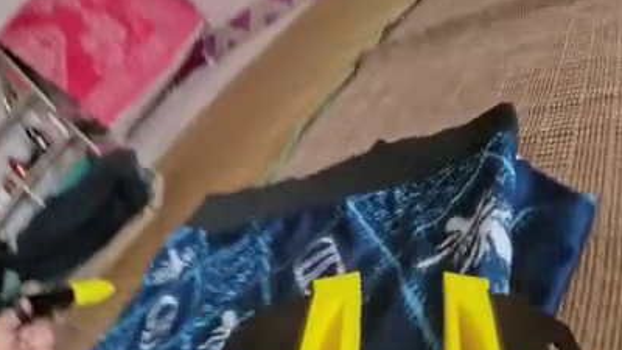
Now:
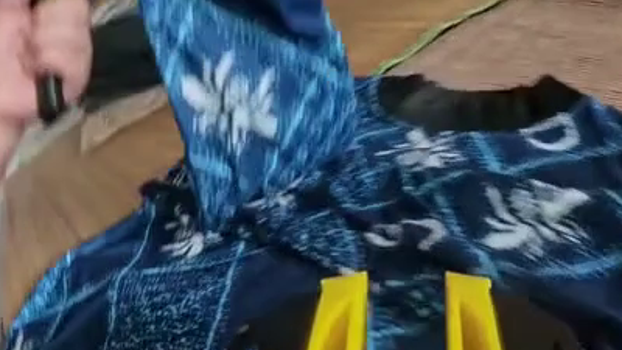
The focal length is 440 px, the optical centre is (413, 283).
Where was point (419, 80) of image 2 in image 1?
[288, 182]
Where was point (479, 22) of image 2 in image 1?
[338, 100]
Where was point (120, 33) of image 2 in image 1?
[57, 213]
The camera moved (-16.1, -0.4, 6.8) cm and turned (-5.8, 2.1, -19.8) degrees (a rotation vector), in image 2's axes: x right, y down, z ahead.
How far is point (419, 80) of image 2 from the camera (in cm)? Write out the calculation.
Same point in image 1: (288, 182)
Lens distortion: too large to triangulate
Estimated depth ~ 61.1 cm
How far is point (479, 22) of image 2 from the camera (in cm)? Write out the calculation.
Same point in image 1: (338, 100)
Lens distortion: too large to triangulate
Estimated depth ~ 75.6 cm
